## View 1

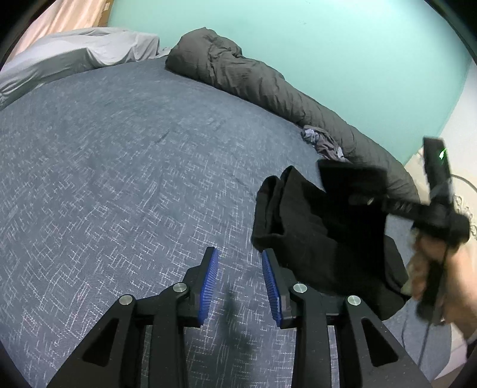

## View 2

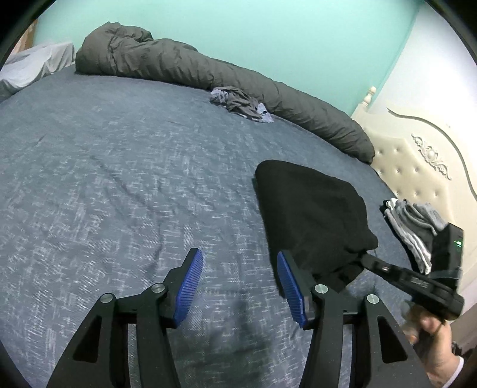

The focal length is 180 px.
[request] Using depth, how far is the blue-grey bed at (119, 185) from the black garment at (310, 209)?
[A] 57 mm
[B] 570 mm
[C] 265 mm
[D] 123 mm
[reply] C
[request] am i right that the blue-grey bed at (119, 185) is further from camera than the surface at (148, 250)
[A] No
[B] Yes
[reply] B
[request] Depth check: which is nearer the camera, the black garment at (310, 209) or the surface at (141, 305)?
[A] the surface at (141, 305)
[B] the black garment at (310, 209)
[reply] A
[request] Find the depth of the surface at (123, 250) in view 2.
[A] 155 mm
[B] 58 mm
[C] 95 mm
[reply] A
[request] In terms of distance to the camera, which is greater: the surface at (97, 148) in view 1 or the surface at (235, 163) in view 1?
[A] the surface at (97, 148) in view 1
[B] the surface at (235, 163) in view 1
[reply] B
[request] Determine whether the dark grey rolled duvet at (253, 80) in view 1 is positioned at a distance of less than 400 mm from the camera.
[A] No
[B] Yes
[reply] A
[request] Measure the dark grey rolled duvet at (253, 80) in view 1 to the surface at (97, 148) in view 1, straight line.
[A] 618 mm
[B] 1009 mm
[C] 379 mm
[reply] A
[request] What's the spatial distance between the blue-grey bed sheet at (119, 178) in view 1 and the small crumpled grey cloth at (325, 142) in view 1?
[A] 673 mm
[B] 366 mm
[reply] A
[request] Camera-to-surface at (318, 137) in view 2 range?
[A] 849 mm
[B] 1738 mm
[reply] A
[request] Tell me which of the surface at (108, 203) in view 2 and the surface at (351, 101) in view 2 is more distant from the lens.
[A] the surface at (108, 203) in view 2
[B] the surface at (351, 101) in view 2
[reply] B
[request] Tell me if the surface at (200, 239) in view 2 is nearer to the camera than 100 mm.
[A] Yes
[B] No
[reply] B
